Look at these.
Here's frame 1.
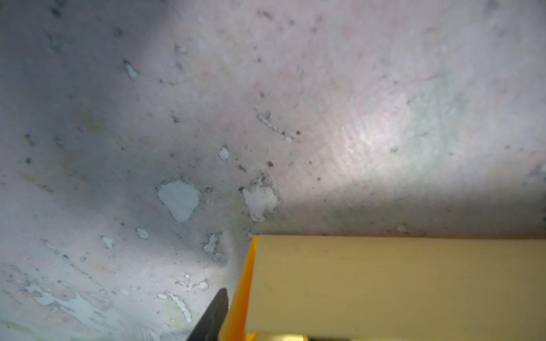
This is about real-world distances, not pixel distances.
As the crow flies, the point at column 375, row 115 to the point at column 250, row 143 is 42 millimeters.
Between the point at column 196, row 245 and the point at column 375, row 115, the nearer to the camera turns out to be the point at column 375, row 115.
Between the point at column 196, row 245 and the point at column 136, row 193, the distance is 36 millimeters.
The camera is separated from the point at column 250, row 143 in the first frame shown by 68 millimeters.
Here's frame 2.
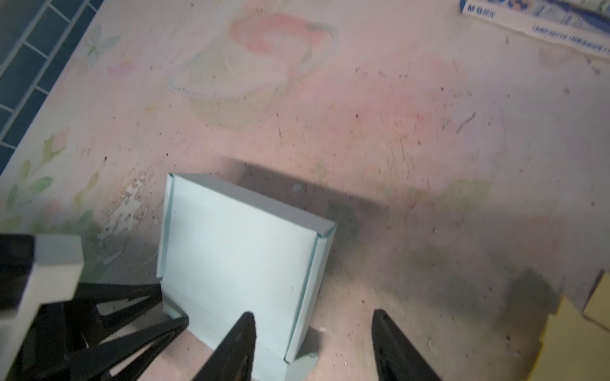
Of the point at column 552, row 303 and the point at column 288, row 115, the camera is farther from the point at column 288, row 115.
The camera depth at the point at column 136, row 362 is 187 millimeters.
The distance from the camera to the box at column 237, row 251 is 181 millimeters.
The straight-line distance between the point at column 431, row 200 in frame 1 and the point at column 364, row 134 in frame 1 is 40 millimeters.
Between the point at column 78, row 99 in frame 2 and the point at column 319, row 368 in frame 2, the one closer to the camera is the point at column 319, row 368 in frame 2.
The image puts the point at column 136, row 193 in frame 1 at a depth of 84 millimeters.
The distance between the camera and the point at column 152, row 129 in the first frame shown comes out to 68 millimeters.
